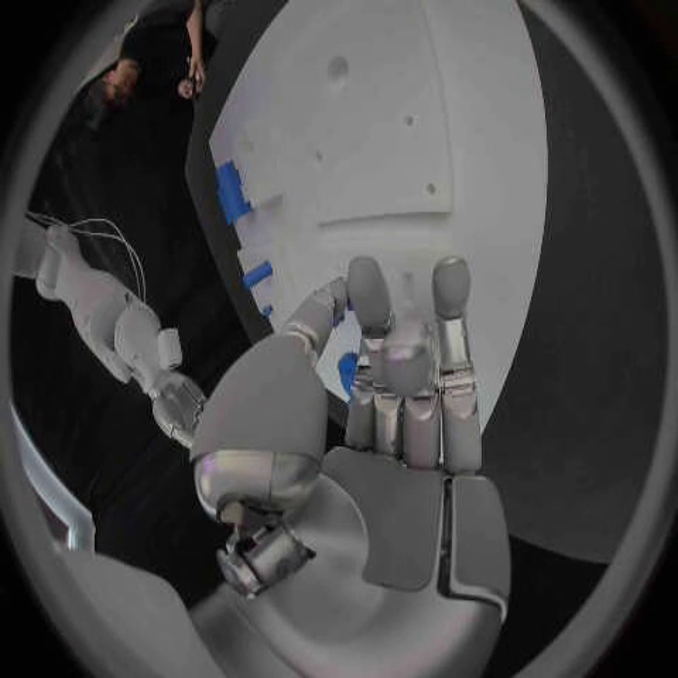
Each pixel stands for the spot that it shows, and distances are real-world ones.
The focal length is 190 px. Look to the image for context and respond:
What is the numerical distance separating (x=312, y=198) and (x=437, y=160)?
0.101m

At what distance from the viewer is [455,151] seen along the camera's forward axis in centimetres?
7.0

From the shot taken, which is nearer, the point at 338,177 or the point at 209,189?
the point at 338,177

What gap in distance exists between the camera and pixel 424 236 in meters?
0.105

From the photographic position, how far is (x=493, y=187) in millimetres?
66

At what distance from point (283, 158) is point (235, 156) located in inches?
3.51

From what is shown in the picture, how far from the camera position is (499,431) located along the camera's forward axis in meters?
0.136

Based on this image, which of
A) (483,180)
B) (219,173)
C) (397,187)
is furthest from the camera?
(219,173)

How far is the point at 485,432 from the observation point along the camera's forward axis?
149 mm

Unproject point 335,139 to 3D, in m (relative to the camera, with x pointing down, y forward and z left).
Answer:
(-0.105, 0.101, 0.004)

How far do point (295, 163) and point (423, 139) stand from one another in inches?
4.27

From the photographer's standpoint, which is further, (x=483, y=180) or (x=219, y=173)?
(x=219, y=173)

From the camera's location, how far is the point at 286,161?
0.141m

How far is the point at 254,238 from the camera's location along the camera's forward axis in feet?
0.819

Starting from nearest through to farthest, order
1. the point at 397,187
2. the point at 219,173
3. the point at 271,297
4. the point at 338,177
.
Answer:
the point at 397,187
the point at 338,177
the point at 219,173
the point at 271,297

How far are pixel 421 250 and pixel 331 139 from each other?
0.279ft

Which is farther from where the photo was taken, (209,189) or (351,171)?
(209,189)

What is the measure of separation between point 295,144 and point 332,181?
1.89 inches

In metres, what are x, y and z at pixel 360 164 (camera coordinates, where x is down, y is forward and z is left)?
(-0.086, 0.101, -0.012)

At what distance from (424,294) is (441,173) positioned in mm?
60

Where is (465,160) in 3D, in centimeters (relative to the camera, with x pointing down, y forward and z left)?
(-7.2, 6.9, -6.2)

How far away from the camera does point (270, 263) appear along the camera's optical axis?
0.229 meters

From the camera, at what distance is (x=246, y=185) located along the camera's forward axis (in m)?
0.180
